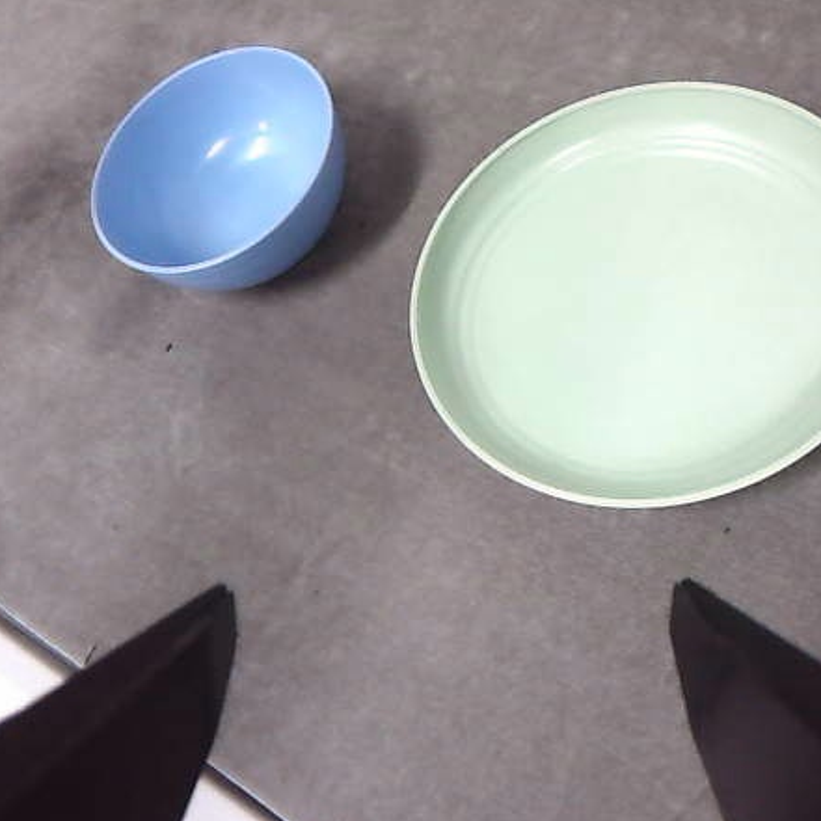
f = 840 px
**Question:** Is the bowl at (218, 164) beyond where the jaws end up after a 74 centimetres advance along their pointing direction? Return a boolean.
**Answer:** false

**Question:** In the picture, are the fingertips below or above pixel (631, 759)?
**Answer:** In the picture, the fingertips are above pixel (631, 759).

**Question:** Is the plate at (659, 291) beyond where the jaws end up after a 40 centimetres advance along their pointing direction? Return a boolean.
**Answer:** false

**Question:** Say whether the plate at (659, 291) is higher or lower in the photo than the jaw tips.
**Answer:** In the photo, the plate at (659, 291) appears higher than the jaw tips.

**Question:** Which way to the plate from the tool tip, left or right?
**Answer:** Right for the plate.

